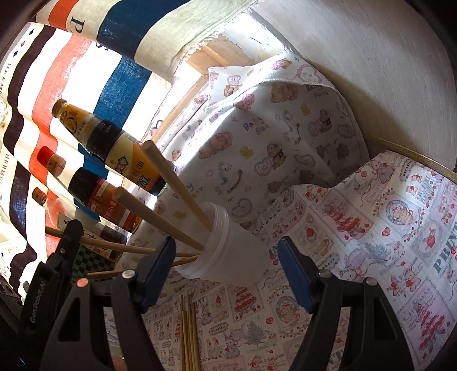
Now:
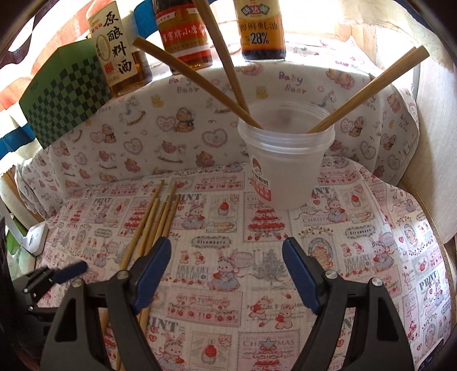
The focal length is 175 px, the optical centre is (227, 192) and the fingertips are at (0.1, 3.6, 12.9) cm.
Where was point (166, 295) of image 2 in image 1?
[207, 369]
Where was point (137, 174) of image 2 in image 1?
[168, 297]
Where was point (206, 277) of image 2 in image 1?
[222, 352]
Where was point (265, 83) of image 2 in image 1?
[174, 208]
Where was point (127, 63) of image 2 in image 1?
[103, 242]
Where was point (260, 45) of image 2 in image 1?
[149, 184]
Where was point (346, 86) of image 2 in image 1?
[226, 144]
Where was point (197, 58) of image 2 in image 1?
[131, 220]
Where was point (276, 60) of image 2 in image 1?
[165, 185]
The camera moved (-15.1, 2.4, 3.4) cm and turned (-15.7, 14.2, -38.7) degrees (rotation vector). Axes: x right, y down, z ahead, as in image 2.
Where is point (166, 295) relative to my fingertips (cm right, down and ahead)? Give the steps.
Match in image 1: (207, 369)
Lens distortion: too large to triangulate
Depth by eye ≈ 14.8 cm
Right of the camera ≈ -6.1 cm
Down from the camera ≈ 10.5 cm
Offset = (right, down, depth) - fingertips = (-6.1, 10.5, 14.8) - (0.1, 3.6, 12.9) = (-6.2, 6.9, 1.9) cm
Between the fingers? no
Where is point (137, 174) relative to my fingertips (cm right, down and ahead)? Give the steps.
Match in image 1: (168, 297)
Lens distortion: too large to triangulate
Depth by eye ≈ 28.8 cm
Right of the camera ≈ -16.2 cm
Down from the camera ≈ -3.3 cm
Offset = (right, down, depth) - fingertips = (-16.2, -3.3, 28.8) - (0.1, 3.6, 12.9) = (-16.3, -6.9, 15.9) cm
Between the fingers? no
